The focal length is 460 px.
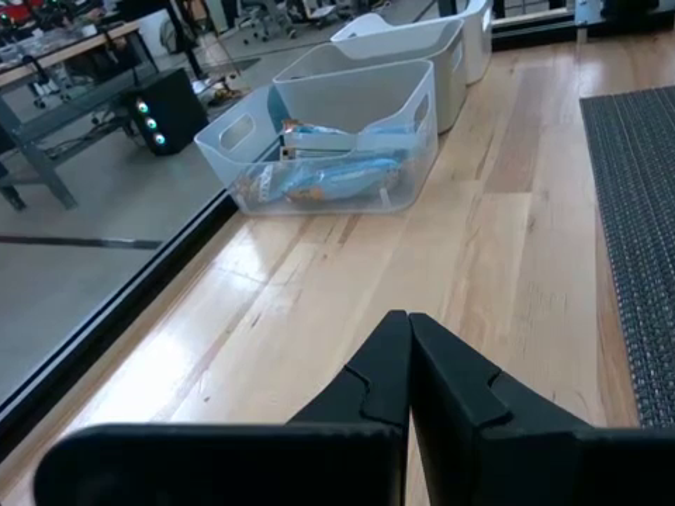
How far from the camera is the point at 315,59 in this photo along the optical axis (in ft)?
1.79

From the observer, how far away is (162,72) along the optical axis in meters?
3.14

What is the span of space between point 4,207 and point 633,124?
4025 millimetres

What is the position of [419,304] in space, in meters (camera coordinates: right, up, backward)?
(0.051, -0.032, -0.279)

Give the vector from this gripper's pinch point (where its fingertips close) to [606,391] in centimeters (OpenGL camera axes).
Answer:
(10.4, -4.3, -8.9)

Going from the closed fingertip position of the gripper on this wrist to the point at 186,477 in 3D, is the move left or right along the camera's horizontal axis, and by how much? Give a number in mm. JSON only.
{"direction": "left", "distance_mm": 30}

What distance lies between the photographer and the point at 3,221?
3210 millimetres

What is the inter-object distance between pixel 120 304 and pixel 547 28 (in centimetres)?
57.8

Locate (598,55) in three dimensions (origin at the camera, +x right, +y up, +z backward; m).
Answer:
(0.298, 0.226, -0.496)

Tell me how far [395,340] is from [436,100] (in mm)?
383

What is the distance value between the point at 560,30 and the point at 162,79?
117.11 inches

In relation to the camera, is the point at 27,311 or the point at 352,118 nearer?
the point at 352,118

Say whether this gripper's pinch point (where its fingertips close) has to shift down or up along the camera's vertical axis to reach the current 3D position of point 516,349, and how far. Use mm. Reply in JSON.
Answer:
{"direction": "down", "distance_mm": 30}

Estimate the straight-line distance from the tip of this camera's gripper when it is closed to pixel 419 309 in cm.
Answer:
17.0

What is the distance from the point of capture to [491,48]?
598 millimetres

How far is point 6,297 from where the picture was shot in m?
2.33

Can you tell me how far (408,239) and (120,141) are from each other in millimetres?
3987

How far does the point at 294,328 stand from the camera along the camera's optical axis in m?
0.30

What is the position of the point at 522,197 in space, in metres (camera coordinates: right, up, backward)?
(0.138, 0.042, -0.331)

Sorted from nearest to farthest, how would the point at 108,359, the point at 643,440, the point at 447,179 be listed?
the point at 643,440, the point at 108,359, the point at 447,179

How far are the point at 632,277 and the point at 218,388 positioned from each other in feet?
0.81

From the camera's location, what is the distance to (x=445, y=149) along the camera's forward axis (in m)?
0.43

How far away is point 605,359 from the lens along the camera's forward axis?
0.688 feet

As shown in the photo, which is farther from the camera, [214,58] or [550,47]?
[214,58]

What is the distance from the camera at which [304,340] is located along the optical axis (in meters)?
0.28

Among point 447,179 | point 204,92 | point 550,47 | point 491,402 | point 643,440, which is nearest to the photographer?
point 643,440

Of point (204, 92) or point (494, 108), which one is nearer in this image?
point (494, 108)
